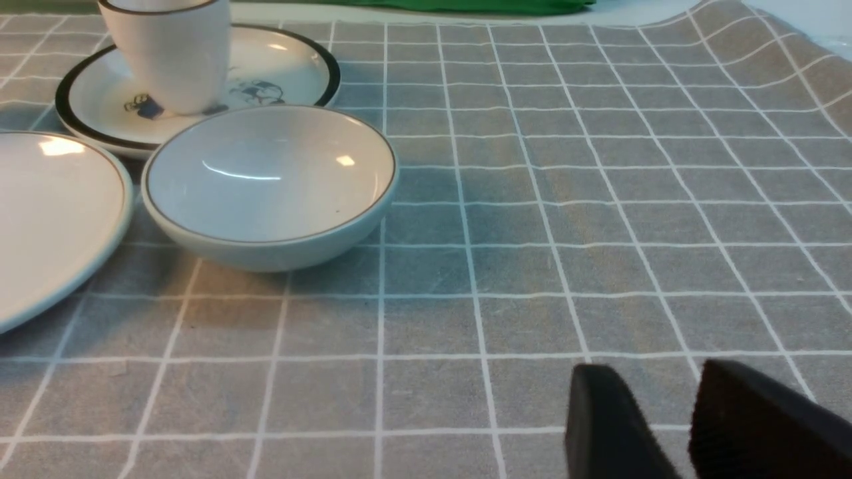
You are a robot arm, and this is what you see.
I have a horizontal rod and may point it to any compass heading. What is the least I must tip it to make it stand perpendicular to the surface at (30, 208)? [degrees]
87
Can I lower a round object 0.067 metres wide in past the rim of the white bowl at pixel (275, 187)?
yes
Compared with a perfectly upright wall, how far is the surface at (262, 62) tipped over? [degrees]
79
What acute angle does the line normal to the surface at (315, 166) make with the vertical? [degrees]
47
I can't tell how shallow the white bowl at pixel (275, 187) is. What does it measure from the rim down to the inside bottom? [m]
0.040
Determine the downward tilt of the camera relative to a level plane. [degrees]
41
